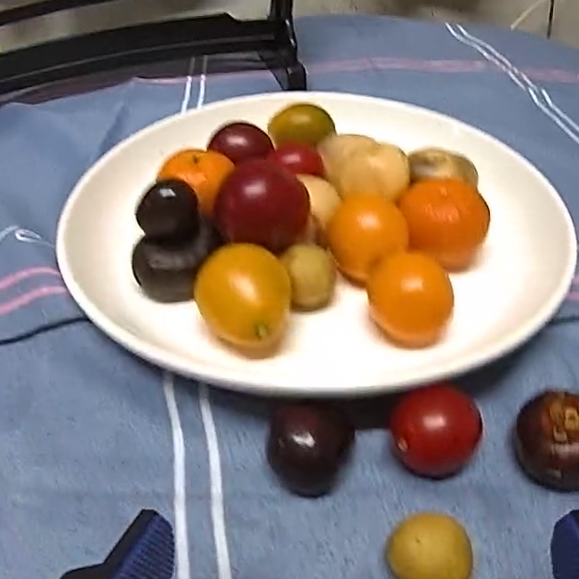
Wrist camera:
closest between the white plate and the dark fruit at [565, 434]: the dark fruit
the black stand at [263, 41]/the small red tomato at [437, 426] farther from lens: the black stand
